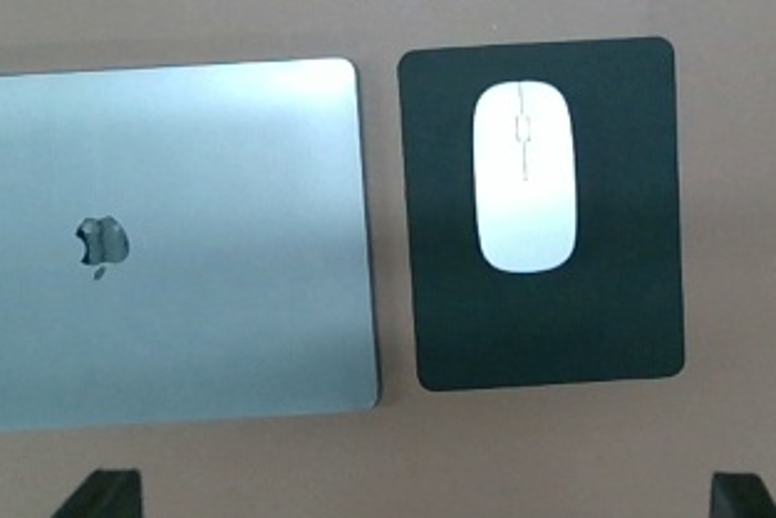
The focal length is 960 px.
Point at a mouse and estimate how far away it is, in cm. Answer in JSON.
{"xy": [526, 221], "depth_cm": 57.7}
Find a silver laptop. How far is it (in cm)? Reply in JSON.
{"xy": [88, 246], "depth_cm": 55.9}
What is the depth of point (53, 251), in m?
0.56
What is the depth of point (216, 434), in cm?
58.3
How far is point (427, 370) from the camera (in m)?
0.58
